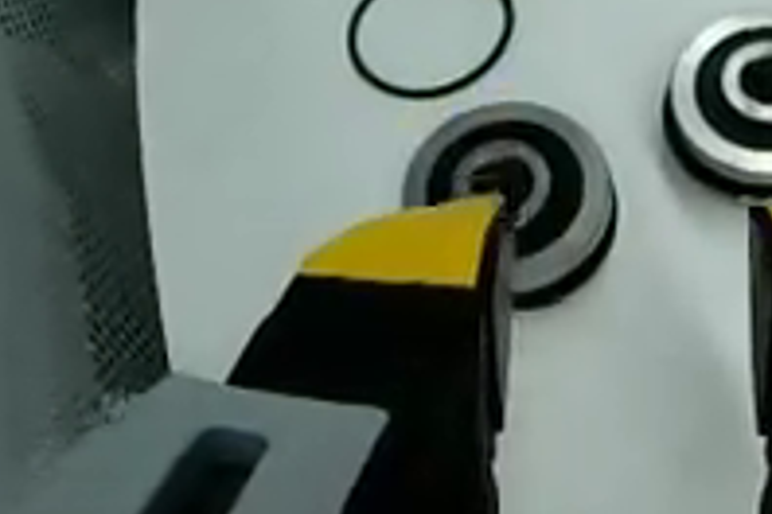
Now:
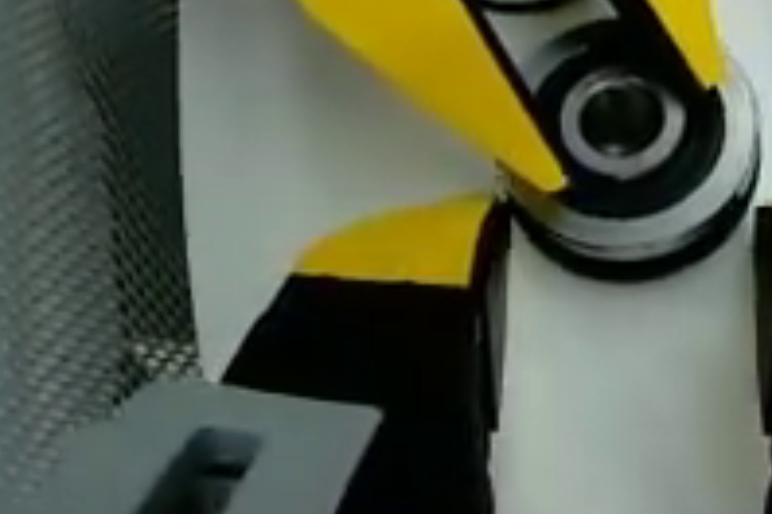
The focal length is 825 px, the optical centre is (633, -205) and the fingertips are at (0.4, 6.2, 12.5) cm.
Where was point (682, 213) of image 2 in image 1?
[548, 259]
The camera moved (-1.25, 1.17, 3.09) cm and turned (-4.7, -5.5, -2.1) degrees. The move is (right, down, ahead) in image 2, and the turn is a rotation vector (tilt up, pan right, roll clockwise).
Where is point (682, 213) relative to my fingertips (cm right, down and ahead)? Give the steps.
In image 1: (548, 259)
Lens distortion: too large to triangulate
Depth ≈ 11.1 cm
Right of the camera ≈ 0.7 cm
Down from the camera ≈ 6.2 cm
From the fingertips = (right, down, depth) − fingertips = (0.7, 6.2, 11.1) − (0.4, 6.2, 12.5) = (0.3, 0.0, -1.4) cm
Between the fingers? yes
